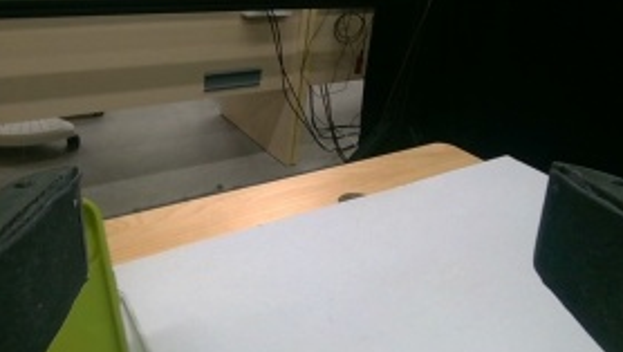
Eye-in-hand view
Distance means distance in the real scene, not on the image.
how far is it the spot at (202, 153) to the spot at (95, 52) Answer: 692 mm.
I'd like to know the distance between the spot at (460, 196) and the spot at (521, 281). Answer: 146 mm.
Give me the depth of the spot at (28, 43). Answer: 1182 mm.
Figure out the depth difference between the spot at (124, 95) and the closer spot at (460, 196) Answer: 827 mm.
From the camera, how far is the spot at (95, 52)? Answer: 1297 mm.
